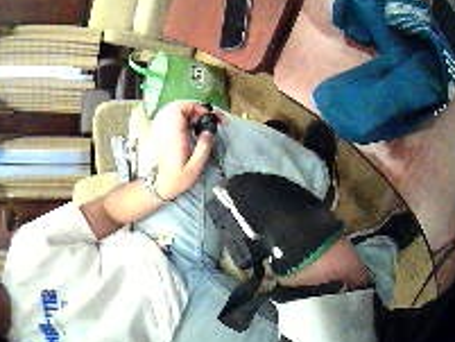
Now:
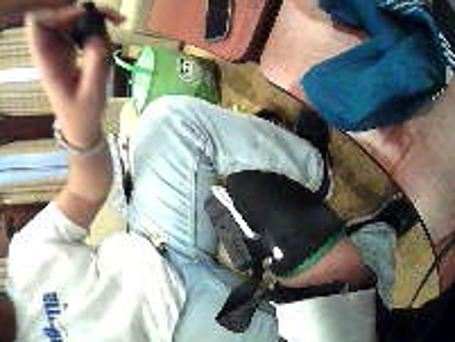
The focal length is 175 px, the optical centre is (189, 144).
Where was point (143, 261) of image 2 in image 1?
[147, 262]
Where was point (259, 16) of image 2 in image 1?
[274, 29]
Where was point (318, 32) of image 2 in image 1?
[330, 47]
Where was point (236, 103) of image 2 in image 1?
[246, 111]
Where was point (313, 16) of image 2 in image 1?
[326, 32]
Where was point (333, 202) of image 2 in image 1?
[338, 214]
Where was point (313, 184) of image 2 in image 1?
[317, 192]
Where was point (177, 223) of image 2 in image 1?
[184, 223]
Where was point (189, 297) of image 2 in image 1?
[190, 300]
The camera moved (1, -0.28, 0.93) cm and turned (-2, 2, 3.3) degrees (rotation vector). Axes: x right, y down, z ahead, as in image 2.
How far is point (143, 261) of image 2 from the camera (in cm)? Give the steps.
In image 1: (147, 262)
Lens distortion: too large to triangulate
Depth by eye ≈ 31.5 cm
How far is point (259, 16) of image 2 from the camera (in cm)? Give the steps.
In image 1: (274, 29)
Lens distortion: too large to triangulate
Depth by eye ≈ 24.4 cm
